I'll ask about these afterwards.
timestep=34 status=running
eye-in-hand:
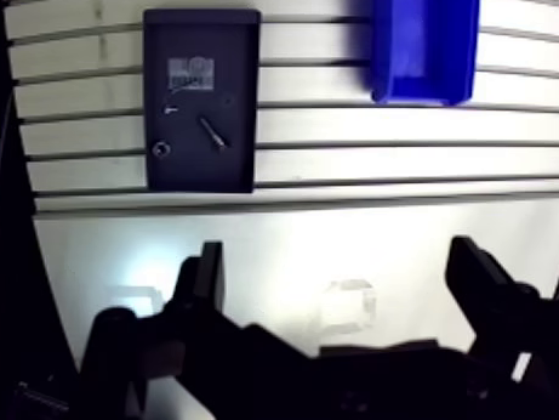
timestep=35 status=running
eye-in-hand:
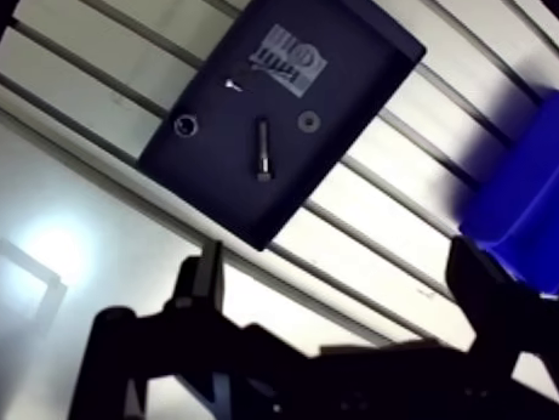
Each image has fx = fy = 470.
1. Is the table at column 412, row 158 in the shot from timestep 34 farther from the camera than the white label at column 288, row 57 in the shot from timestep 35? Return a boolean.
true
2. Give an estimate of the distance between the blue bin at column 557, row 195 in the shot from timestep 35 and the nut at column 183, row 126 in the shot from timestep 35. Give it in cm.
36 centimetres
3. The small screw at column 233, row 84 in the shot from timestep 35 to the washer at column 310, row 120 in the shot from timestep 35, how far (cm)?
7 centimetres
